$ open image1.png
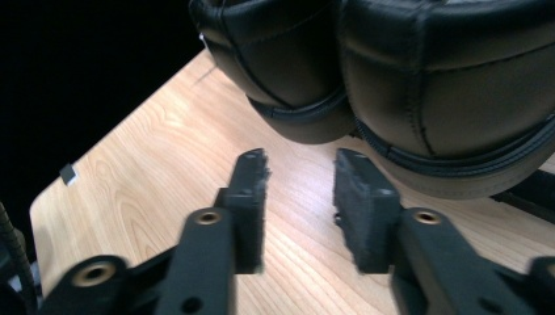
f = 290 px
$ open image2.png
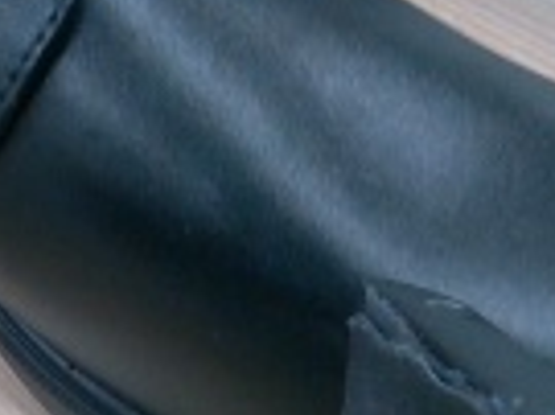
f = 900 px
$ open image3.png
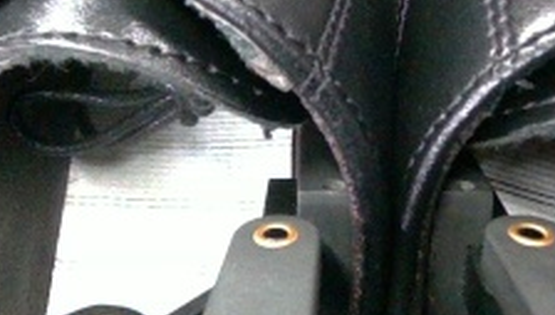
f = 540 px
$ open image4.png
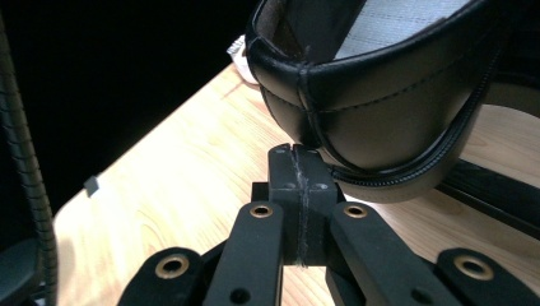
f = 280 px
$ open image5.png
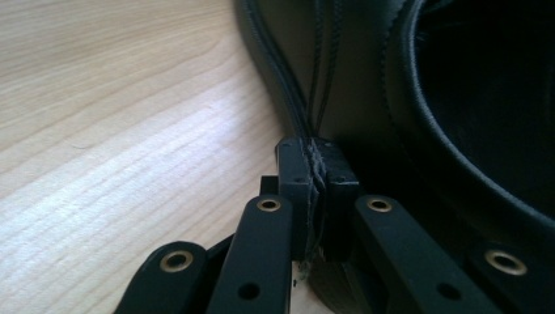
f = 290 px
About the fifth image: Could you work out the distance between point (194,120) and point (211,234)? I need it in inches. 2.2
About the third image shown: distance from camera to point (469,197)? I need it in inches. 3.0
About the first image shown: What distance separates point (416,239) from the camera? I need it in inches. 2.5
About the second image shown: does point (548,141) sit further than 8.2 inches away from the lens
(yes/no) No
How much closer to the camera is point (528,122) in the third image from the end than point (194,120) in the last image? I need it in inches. 2.9
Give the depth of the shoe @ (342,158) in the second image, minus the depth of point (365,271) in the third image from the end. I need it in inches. 1.1
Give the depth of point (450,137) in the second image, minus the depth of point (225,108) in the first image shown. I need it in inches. -11.4
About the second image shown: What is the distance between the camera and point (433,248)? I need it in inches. 4.1
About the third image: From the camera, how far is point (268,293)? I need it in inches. 2.5
